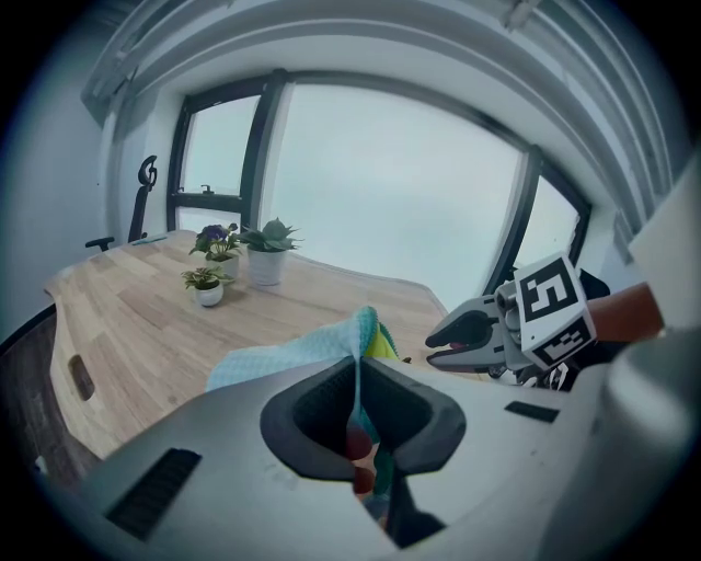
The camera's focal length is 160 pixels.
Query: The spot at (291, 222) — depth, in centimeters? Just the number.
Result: 99.1
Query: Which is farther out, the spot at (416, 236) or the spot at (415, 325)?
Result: spot at (416, 236)
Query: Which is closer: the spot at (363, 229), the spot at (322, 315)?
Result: spot at (322, 315)
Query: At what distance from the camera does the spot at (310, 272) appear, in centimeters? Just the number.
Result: 55.8
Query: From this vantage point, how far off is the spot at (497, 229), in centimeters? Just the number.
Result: 87.3
